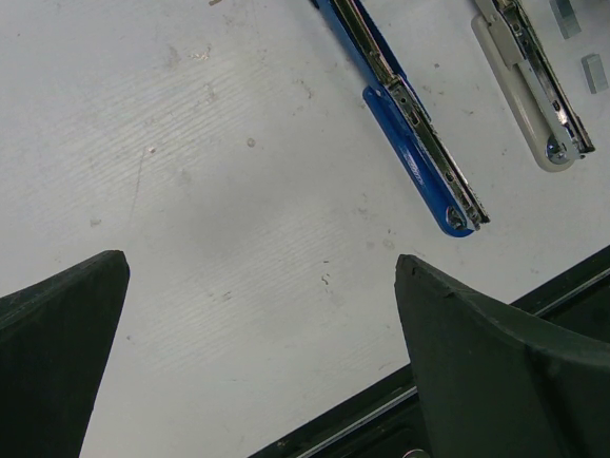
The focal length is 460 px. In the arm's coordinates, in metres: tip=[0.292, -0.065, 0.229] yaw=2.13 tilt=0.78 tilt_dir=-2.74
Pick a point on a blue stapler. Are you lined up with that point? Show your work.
Blue stapler: at (391, 98)
Going straight down, the gripper lands at: (231, 199)
Offset right in the picture ≈ 0.121 m
Offset up in the picture ≈ 0.078 m
Picture right, in the arm's axes = (cos(yaw), sin(yaw)) = (cos(2.13), sin(2.13)) = (-0.531, 0.848)
Picture up, in the arm's axes = (-sin(yaw), cos(yaw)) = (-0.848, -0.531)
Move = offset right × picture right + offset up × picture up = 0.121 × (-0.531, 0.848) + 0.078 × (-0.848, -0.531) = (-0.130, 0.061) m
New position = tip + move = (0.292, -0.065) + (-0.130, 0.061) = (0.162, -0.004) m
Length of the move = √((-0.130)² + 0.061²) = 0.144 m
Lined up (within 0.02 m)? 0.144 ≥ 0.02, so no
